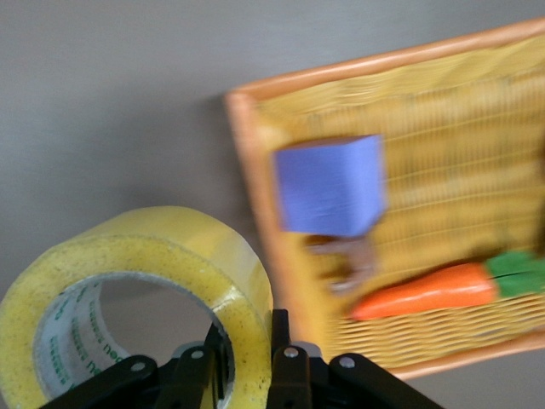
Carrying the purple cube at (331,184) to the toy carrot at (434,290) means a horizontal move to the right in the frame.
Vertical direction in the photo, the toy carrot at (434,290) to the purple cube at (331,184): up.
toward the toy carrot at (434,290), the camera-relative depth direction for the purple cube at (331,184): farther
